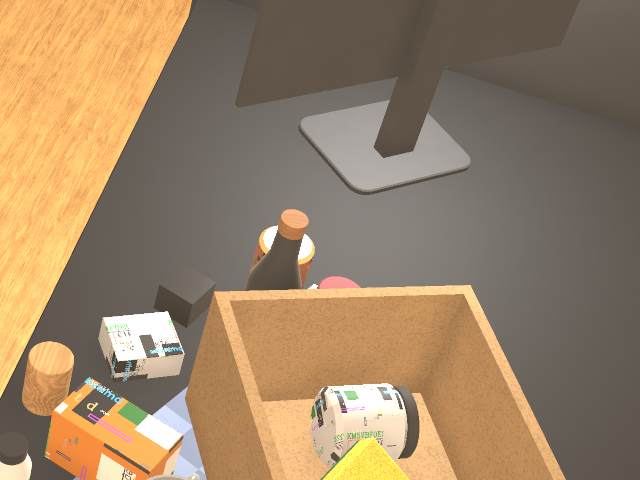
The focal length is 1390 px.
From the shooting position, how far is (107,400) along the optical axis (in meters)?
1.427

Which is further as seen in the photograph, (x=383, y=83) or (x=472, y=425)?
(x=383, y=83)

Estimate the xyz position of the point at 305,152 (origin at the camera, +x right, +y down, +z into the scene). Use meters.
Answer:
(-0.020, -0.123, 1.947)

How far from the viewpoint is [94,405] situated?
1.418 metres

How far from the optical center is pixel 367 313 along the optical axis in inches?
59.75

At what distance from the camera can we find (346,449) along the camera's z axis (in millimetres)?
1478

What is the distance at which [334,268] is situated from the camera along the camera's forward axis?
1.780 m

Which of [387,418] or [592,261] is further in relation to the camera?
[592,261]

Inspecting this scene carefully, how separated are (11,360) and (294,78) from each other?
1.180 meters

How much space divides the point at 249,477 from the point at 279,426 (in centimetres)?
21.3

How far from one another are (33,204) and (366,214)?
1.372 metres

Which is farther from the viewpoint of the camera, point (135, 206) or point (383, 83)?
point (383, 83)

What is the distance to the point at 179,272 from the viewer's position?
5.399 feet

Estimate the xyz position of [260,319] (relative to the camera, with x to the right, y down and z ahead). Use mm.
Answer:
(-63, 85, 1475)

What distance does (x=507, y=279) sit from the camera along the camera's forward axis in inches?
72.82

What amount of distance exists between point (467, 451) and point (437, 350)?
0.417ft

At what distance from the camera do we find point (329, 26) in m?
1.750
